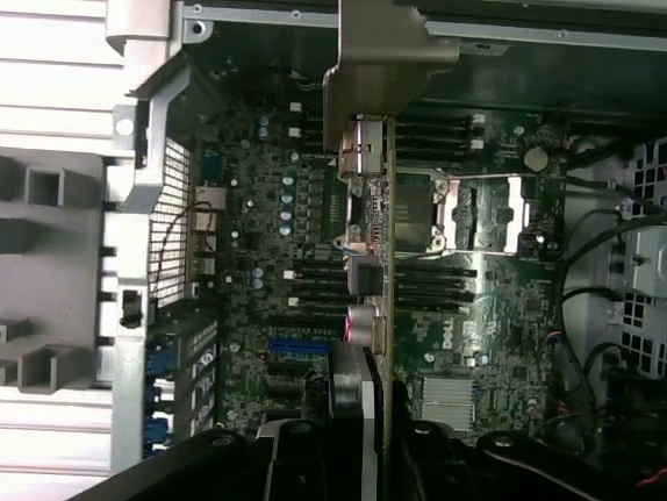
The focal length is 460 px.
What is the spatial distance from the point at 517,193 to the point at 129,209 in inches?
10.30

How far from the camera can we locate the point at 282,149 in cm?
38.0

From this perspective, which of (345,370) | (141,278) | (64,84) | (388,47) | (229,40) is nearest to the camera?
(388,47)

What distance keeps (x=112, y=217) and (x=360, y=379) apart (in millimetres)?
348

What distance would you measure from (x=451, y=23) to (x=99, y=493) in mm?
243

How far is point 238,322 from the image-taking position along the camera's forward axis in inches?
15.11

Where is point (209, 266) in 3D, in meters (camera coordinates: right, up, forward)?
(-0.099, -0.013, 0.366)

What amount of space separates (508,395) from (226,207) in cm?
28.7

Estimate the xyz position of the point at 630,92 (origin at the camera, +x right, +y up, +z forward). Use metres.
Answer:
(0.207, 0.110, 0.317)

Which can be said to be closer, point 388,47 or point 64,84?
point 388,47

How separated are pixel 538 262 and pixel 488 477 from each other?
32.3 centimetres

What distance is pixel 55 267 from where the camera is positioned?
39.4 cm

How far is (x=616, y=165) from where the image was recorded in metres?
0.402

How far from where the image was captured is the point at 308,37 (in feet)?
0.822

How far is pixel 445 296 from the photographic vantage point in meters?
0.383

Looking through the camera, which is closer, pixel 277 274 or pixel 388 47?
pixel 388 47

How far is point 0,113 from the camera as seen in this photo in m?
0.397

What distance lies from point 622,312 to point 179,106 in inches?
15.39

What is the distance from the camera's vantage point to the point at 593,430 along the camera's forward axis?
0.369m

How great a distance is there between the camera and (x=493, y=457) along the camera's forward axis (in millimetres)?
96

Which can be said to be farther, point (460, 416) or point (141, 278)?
point (460, 416)

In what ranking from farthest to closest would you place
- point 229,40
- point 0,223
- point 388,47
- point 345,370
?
point 0,223 > point 229,40 > point 345,370 > point 388,47

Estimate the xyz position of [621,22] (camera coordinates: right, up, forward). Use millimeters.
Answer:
(148, 117, 234)
